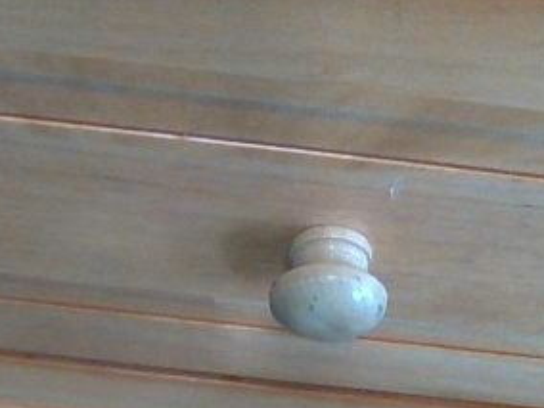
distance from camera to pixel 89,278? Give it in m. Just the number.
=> 0.184
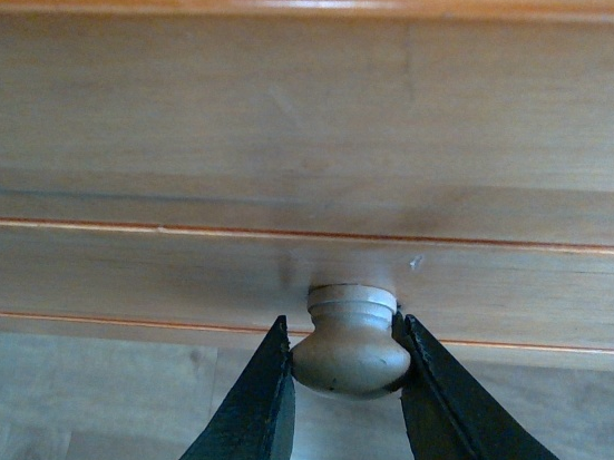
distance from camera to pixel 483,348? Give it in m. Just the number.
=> 0.130
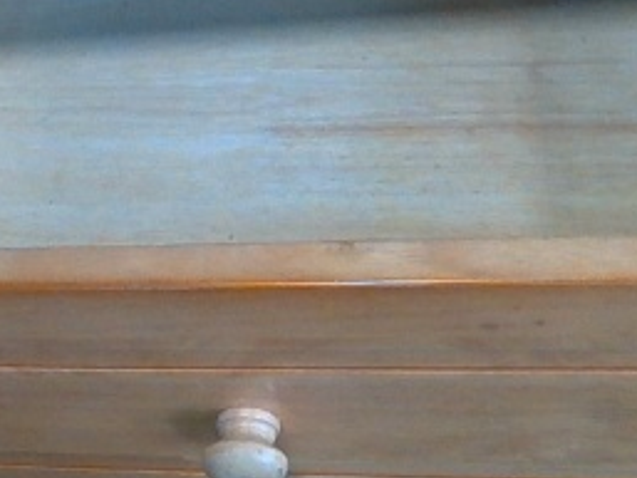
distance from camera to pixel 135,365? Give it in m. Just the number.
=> 0.276
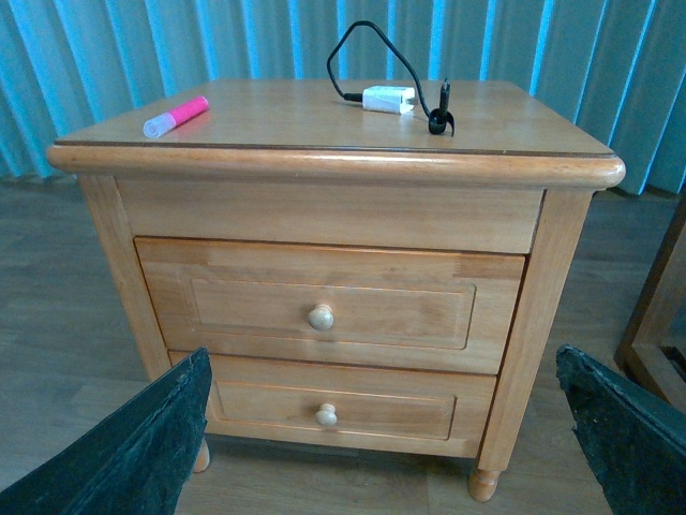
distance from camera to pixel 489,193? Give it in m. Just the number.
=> 0.354
